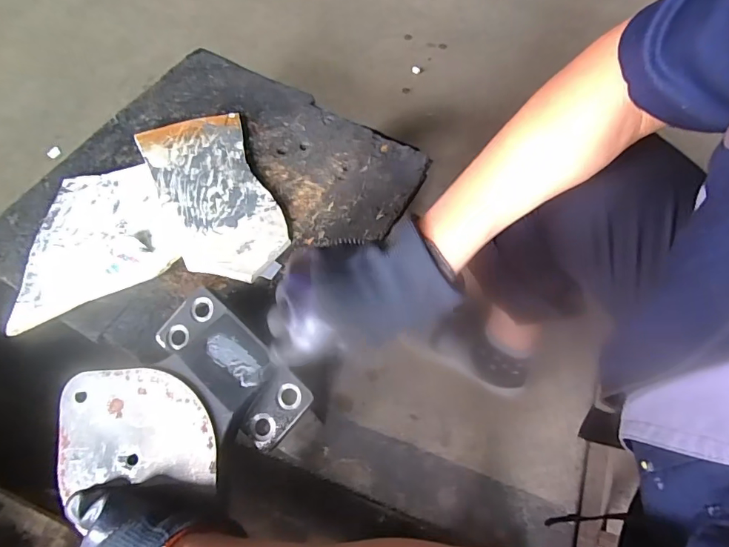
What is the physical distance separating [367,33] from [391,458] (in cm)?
98.7

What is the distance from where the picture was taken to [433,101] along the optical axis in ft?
3.347

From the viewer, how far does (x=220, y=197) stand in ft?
1.515

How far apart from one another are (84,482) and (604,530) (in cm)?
63.1

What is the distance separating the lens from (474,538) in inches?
25.25

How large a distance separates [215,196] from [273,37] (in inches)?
32.81

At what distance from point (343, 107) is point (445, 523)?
0.816 m

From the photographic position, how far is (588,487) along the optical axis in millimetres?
652

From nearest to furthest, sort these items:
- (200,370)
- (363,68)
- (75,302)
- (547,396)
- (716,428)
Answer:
(716,428), (200,370), (75,302), (547,396), (363,68)

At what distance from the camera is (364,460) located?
66.8cm

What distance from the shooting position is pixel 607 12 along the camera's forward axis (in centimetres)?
118.5

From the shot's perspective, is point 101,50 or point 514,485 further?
point 101,50

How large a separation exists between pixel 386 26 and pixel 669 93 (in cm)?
103.8

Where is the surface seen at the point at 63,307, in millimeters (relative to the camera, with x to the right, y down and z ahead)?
(-276, 31, 410)

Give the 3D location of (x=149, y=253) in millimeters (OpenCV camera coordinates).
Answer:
(-209, -20, 433)

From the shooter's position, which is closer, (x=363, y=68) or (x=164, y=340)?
(x=164, y=340)

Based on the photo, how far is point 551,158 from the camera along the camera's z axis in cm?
32.1

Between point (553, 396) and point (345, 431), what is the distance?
1.125ft

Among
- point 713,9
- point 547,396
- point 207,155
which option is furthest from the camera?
point 547,396

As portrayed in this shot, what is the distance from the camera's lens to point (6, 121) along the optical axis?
3.178 feet

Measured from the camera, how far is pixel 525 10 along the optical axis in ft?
4.030

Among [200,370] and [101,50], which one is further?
[101,50]

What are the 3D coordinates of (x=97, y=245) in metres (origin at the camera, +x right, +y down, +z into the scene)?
(-0.262, -0.027, 0.438)
